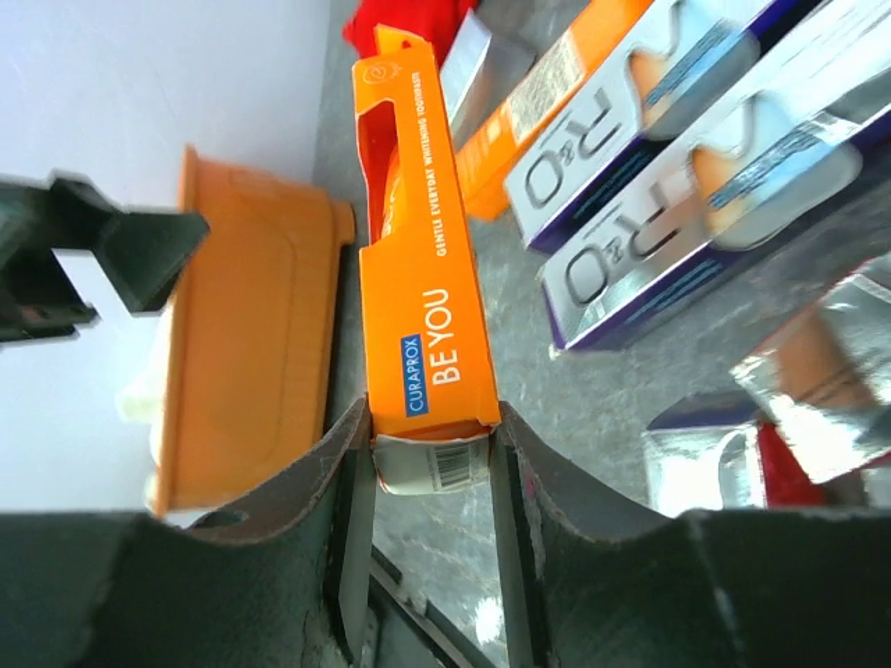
> will need to grip the orange toothpaste box at pixel (428, 361), how wide is it
Measure in inches. Number only.
1.3
> Which lies at the greater depth: the orange toothpaste box at pixel (428, 361) or the red cloth at pixel (435, 20)?
red cloth
